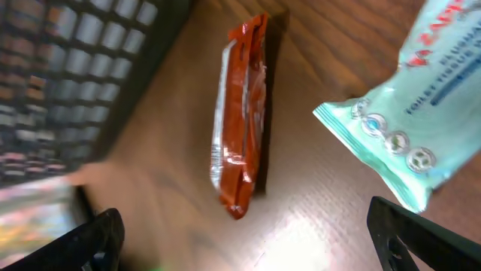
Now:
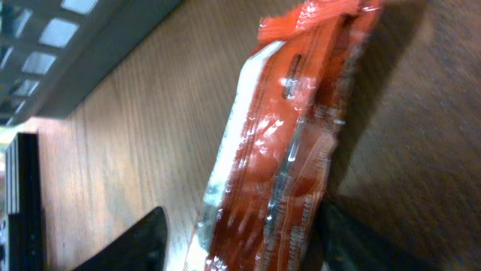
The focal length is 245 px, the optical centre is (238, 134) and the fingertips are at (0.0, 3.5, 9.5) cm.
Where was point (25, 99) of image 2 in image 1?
[88, 144]
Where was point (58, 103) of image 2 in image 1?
[104, 145]
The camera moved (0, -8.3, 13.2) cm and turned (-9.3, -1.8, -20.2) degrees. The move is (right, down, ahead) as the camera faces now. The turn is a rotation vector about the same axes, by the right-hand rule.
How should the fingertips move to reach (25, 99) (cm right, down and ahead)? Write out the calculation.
Same point in image 1: (88, 144)
Lens distortion: small
Corrected for the turn = (88, 144) rotated by (9.3, 1.8, 20.2) degrees = (108, 53)
Shift in x = 108 - 25 = 83 px
Pixels from centre = 108 - 238 = -130 px
Depth = (focal length × move right - pixels from centre × move ahead) / shift = (245 × 0 - (-130) × 13.2) / 83 = (0 - (-1716)) / 83 = 1716 / 83 = 20.7 cm
Right of the camera ≈ -18.2 cm
Down from the camera ≈ -3.0 cm
From the fingertips = (right, down, depth) - fingertips = (-18.2, -3.0, 20.7) - (0.0, 3.5, 9.5) = (-18.2, -6.5, 11.2) cm
Is that point where the fingertips would close? no
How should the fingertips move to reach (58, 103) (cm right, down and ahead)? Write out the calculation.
Same point in image 1: (104, 145)
Lens distortion: small
Corrected for the turn = (104, 145) rotated by (9.3, 1.8, 20.2) degrees = (122, 60)
Shift in x = 122 - 58 = 64 px
Pixels from centre = 122 - 238 = -116 px
Depth = (focal length × move right - pixels from centre × move ahead) / shift = (245 × 0 - (-116) × 13.2) / 64 = (0 - (-1531.2)) / 64 = 1531.2 / 64 = 23.9 cm
Right of the camera ≈ -17.7 cm
Down from the camera ≈ -3.1 cm
From the fingertips = (right, down, depth) - fingertips = (-17.7, -3.1, 23.9) - (0.0, 3.5, 9.5) = (-17.7, -6.6, 14.4) cm
Is that point where the fingertips would close? no
